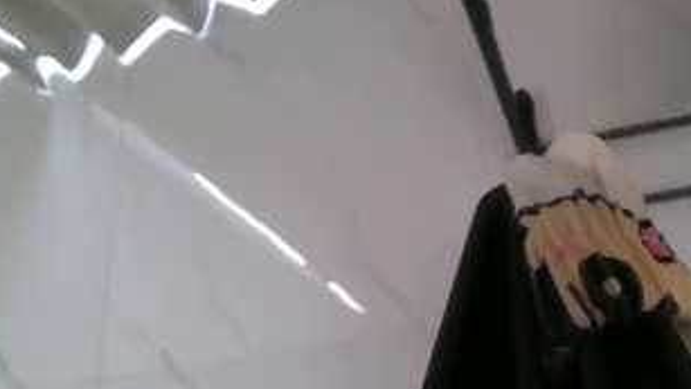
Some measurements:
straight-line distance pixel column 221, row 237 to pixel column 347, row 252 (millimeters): 262
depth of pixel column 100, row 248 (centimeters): 156.1
